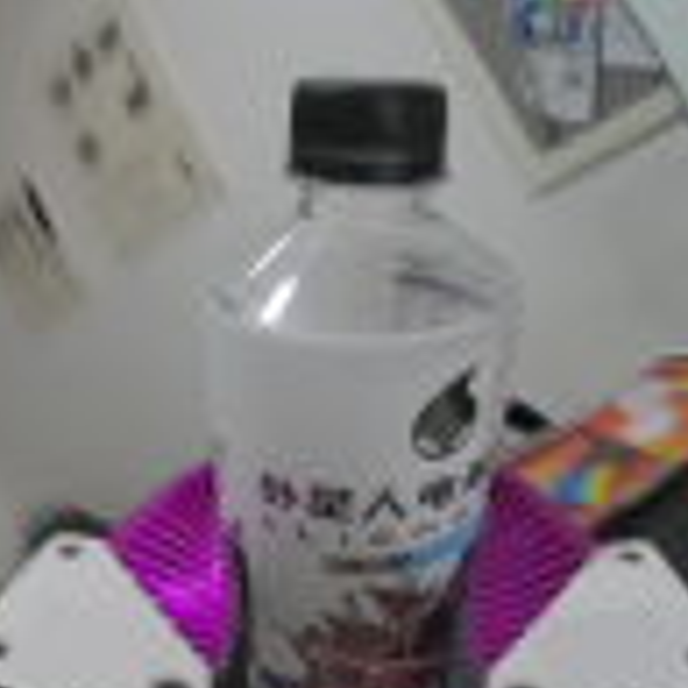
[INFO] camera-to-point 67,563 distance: 10 centimetres
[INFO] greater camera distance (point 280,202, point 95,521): point 95,521
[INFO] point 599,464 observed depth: 57 centimetres
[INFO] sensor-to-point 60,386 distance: 240 centimetres
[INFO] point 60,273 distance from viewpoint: 212 centimetres
